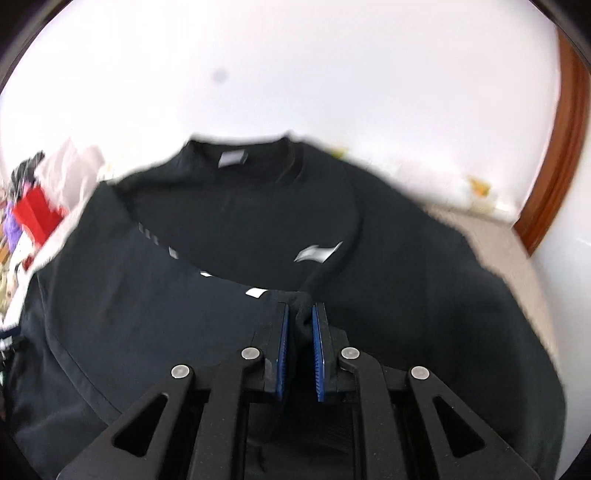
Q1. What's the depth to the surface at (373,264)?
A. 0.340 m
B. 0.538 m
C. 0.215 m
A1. C.

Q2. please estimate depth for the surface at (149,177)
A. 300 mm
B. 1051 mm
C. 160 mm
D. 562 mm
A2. A.

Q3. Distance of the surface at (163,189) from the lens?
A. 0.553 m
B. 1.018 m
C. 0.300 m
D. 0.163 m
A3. C.

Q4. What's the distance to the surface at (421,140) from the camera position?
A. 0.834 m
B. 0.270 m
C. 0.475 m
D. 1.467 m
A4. B.

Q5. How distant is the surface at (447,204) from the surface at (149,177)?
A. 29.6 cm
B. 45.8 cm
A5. B.

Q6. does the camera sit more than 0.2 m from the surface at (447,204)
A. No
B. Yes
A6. B.

